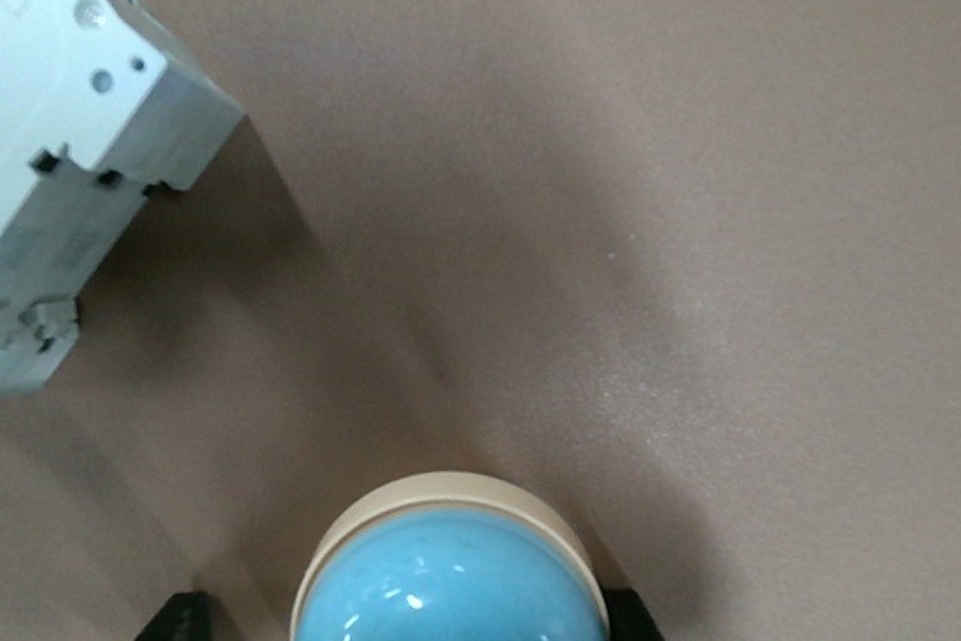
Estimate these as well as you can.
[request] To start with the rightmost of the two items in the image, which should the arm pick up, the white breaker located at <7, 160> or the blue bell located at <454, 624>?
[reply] the blue bell
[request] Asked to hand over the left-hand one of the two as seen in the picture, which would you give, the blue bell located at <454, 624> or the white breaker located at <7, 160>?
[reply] the white breaker
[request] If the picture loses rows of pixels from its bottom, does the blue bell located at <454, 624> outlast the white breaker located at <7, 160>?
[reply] no
